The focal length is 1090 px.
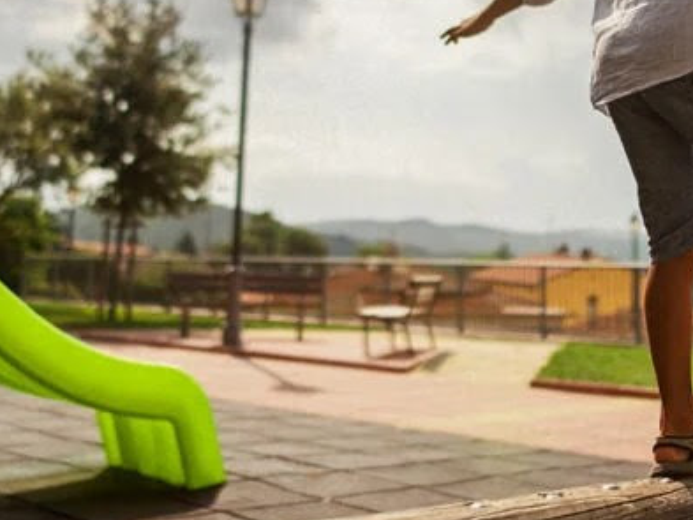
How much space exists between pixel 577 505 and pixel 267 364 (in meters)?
11.0

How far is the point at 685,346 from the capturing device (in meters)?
2.49

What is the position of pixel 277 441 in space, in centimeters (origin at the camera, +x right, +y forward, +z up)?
(-41, 675, -109)

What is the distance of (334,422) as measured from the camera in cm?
781

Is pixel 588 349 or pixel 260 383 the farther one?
pixel 588 349

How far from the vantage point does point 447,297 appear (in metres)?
17.8

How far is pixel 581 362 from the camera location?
1202 centimetres

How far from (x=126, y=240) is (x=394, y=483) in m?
19.0

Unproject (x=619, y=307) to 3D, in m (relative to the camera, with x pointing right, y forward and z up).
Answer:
(3.94, 15.48, -0.68)

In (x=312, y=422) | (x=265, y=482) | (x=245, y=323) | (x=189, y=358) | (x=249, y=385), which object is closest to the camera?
(x=265, y=482)

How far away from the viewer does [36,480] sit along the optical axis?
211 inches

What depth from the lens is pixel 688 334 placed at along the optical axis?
246 cm

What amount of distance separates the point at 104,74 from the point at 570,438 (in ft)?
55.0

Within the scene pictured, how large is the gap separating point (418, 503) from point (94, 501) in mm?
1405

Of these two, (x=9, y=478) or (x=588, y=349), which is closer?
(x=9, y=478)

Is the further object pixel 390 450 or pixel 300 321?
pixel 300 321

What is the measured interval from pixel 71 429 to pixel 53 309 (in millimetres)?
15031

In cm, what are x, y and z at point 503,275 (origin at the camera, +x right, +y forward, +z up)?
(255, 1746, -25)

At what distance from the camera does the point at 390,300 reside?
18875 mm

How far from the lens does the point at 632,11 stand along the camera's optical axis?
2481 millimetres

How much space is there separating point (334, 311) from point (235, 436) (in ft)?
45.8

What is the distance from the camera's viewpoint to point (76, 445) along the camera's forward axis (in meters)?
6.63

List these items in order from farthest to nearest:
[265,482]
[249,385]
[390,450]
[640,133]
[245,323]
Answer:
[245,323] > [249,385] > [390,450] > [265,482] > [640,133]
